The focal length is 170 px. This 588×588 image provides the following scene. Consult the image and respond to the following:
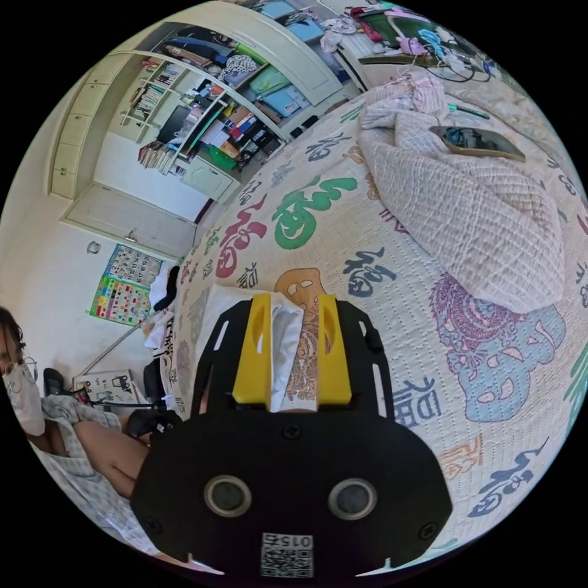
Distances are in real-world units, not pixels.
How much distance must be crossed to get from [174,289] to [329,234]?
0.715 m

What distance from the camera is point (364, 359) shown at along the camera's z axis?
0.071 metres

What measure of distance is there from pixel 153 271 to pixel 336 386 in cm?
216.9

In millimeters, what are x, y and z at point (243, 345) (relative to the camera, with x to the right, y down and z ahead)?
(-23, 23, 77)

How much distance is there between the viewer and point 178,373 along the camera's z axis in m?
0.441

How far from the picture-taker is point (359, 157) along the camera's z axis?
0.641 ft

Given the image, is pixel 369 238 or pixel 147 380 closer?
pixel 369 238

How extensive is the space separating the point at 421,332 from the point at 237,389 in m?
0.147

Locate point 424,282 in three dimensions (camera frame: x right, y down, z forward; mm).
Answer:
(120, -14, 131)

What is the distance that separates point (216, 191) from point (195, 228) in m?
1.000

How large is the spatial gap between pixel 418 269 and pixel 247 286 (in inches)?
9.99

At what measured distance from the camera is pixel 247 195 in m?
0.417

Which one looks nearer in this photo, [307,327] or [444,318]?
[444,318]

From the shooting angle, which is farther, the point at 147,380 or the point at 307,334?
the point at 147,380

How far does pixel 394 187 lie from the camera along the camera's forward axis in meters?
0.140

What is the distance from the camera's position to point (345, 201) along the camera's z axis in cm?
20.8

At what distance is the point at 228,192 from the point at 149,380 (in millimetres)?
1827

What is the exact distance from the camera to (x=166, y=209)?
6.173 feet

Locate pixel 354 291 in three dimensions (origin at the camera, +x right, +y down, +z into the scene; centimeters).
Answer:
(6.3, -0.6, 17.2)

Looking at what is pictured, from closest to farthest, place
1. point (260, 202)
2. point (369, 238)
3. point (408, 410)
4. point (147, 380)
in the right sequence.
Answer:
1. point (408, 410)
2. point (369, 238)
3. point (260, 202)
4. point (147, 380)

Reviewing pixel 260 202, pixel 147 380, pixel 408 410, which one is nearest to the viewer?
pixel 408 410

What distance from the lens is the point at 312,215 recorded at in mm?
237

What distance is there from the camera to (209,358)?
0.072 metres
